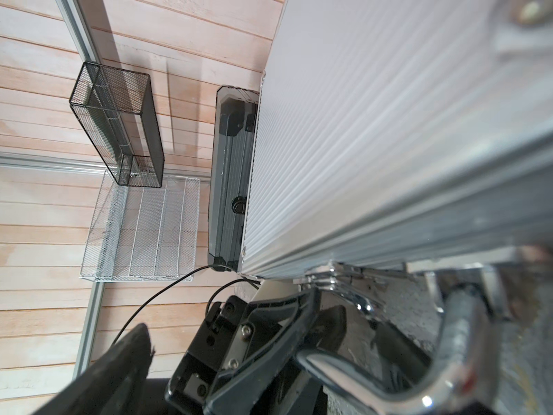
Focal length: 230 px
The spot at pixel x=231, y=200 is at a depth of 41 cm.
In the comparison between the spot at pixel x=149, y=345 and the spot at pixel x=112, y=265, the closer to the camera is the spot at pixel x=149, y=345.
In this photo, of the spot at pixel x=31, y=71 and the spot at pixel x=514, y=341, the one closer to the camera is the spot at pixel x=514, y=341.
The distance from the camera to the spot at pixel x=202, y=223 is 82 cm.
